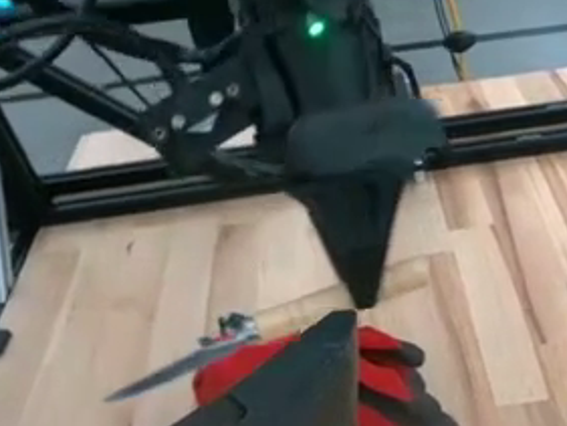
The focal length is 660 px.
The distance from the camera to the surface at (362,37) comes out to 308 millimeters.
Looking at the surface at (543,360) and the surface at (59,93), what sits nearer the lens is the surface at (543,360).
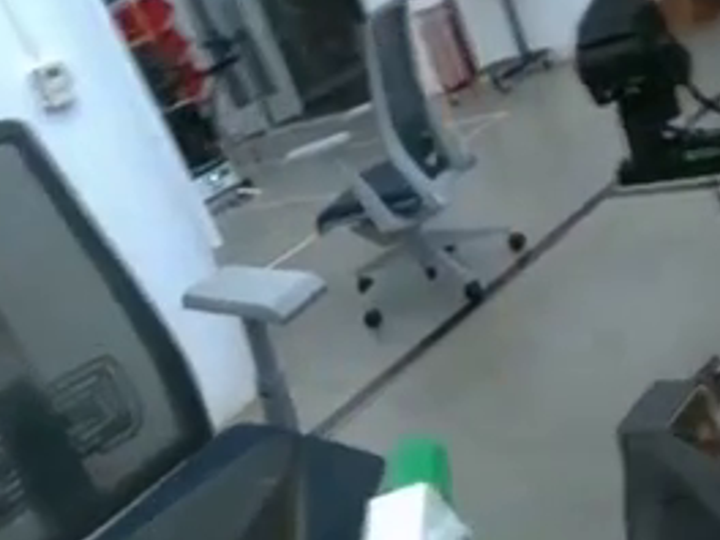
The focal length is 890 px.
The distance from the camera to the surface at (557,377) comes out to 2313 millimeters.
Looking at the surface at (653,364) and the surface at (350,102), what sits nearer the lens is the surface at (653,364).
